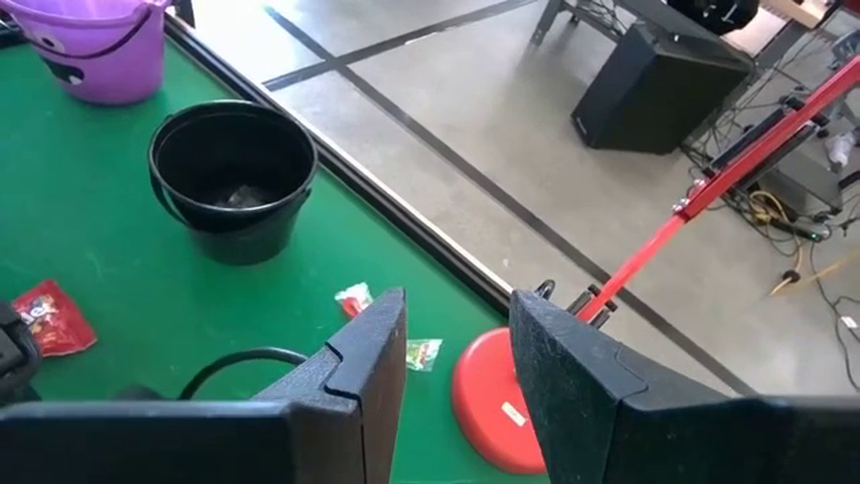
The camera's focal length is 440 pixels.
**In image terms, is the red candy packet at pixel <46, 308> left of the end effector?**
Yes.

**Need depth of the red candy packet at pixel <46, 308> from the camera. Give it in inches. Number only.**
14.9

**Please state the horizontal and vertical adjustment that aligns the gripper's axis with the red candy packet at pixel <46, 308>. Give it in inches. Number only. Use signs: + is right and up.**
-13.6, -5.3

